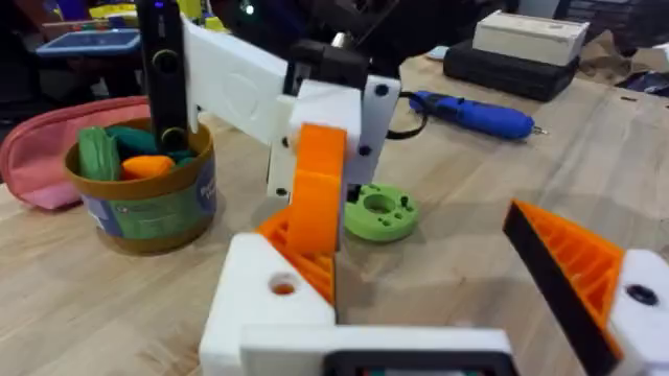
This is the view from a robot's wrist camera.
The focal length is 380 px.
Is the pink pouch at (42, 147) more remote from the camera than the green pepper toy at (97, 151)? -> Yes.
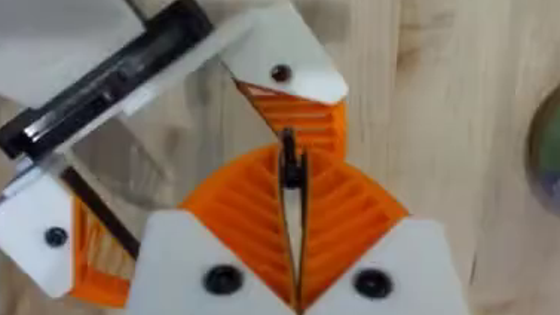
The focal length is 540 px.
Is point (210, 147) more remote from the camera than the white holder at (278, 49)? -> Yes.
